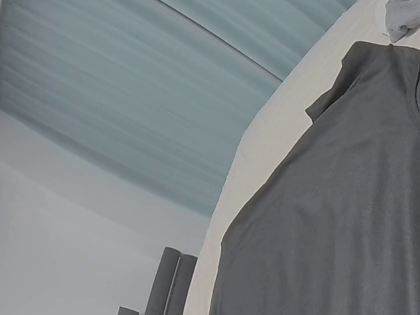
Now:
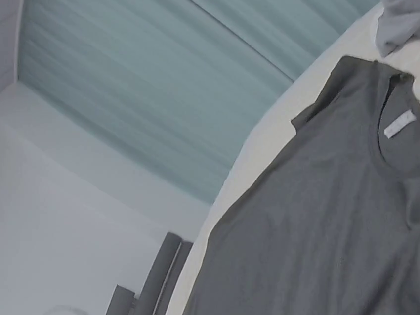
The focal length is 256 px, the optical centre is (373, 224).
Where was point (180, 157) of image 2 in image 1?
[172, 170]
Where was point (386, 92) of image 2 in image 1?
[417, 70]
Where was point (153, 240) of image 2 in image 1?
[151, 257]
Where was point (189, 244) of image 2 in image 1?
[190, 256]
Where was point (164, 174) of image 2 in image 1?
[156, 189]
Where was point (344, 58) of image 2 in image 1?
[357, 44]
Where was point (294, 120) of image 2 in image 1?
[309, 110]
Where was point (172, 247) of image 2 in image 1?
[171, 262]
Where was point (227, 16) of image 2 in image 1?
[209, 20]
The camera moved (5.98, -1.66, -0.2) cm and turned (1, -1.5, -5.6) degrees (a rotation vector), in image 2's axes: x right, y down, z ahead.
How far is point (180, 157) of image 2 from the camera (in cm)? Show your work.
Match in image 1: (172, 170)
Lens distortion: too large to triangulate
Depth by eye ≈ 194.9 cm
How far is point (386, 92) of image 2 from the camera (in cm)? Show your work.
Match in image 1: (417, 70)
Lens distortion: too large to triangulate
Depth by eye ≈ 27.5 cm
